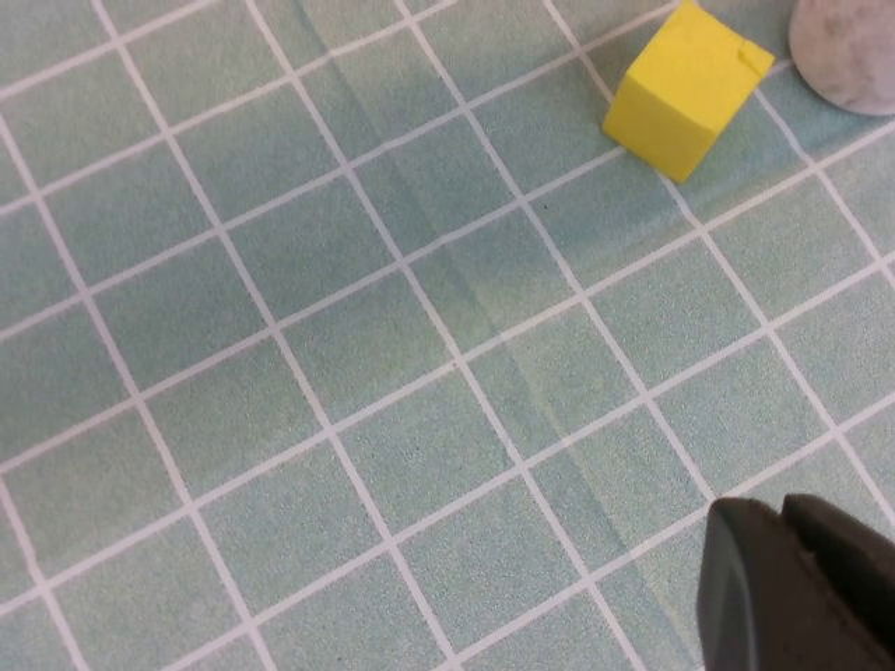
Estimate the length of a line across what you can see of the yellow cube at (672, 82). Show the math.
Actual size ~ 3.5 cm
Endpoints: (638, 57), (728, 122)
Size in the image = sqrt((728 - 638)**2 + (122 - 57)**2) = 111 px
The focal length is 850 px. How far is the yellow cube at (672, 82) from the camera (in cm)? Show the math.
Distance from the camera = focal length * actual size / size in the image = 850 * 3.5 / 111 = 26.8 cm
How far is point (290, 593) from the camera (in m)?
0.26
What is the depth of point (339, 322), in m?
0.28
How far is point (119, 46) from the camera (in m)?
0.31
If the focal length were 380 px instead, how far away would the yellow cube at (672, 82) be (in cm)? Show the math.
Distance from the camera = focal length * actual size / size in the image = 380 * 3.5 / 111 = 12.0 cm
